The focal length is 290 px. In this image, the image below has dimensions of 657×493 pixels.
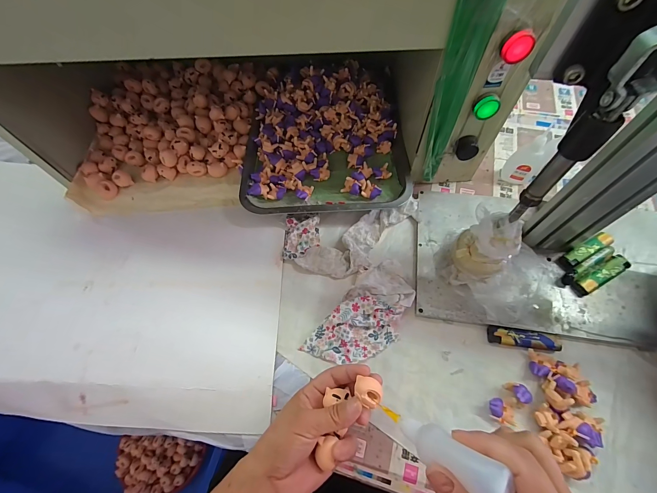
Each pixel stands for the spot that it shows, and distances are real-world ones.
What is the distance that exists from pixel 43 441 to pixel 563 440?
3.701 feet

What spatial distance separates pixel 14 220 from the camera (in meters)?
0.509

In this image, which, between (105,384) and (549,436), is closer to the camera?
(549,436)

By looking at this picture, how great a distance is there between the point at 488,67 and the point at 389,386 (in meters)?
0.372

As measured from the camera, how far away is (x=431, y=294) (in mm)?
377

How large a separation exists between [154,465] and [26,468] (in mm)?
333

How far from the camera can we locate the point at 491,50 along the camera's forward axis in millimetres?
292

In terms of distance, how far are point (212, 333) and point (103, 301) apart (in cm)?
16.2

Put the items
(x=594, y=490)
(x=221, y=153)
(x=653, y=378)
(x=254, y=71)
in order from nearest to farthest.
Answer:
(x=594, y=490)
(x=653, y=378)
(x=221, y=153)
(x=254, y=71)

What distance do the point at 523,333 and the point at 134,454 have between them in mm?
916

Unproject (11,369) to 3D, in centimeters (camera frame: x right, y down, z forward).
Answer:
(-58.6, 22.7, 52.9)

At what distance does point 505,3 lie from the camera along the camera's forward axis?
0.257 m

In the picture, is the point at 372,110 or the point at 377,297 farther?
the point at 372,110

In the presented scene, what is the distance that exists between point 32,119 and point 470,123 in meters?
0.593

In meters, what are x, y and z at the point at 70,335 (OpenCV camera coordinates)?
(-0.333, 0.115, 0.368)

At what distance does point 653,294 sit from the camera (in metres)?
0.361

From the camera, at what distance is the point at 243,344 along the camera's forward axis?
0.364 meters

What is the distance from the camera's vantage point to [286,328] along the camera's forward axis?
0.372 m

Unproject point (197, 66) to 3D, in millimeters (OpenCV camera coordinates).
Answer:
(-249, -342, 543)

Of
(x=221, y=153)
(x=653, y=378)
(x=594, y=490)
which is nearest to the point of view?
(x=594, y=490)

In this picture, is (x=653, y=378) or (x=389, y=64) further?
(x=389, y=64)

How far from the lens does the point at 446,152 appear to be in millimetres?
411

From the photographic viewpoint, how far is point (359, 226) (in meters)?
0.431
